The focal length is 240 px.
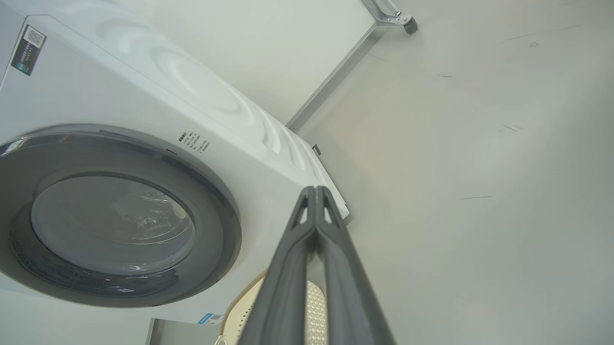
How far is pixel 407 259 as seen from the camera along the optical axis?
49.9 centimetres

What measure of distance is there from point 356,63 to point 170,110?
93.8 centimetres

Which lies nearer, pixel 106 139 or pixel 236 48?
pixel 106 139

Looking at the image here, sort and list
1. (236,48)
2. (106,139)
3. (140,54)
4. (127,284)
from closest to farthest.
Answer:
1. (106,139)
2. (140,54)
3. (127,284)
4. (236,48)

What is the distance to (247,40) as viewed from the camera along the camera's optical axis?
0.885 m

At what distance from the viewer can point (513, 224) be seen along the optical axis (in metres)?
0.390

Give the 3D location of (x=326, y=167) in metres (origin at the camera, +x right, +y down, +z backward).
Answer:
(0.073, -0.085, -0.873)

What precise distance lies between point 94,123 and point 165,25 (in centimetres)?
64.9

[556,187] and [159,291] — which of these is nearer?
[556,187]

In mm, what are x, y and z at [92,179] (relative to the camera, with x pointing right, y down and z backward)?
(-410, -22, -436)

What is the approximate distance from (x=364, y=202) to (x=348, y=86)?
0.614m

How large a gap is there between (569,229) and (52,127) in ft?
2.661

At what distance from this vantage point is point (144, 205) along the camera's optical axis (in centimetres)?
49.8

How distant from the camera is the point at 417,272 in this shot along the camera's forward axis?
0.473 metres

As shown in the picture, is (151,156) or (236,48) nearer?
(151,156)

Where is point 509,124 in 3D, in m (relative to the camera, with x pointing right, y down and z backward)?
(0.413, -0.136, -0.466)

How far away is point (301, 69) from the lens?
984mm

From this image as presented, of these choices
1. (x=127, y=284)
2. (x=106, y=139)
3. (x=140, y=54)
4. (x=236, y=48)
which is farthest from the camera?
(x=236, y=48)

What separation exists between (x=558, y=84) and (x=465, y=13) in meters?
0.433

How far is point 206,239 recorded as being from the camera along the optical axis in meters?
0.528

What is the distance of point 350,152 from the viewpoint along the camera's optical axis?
812 millimetres

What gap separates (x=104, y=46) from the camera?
1.168 ft
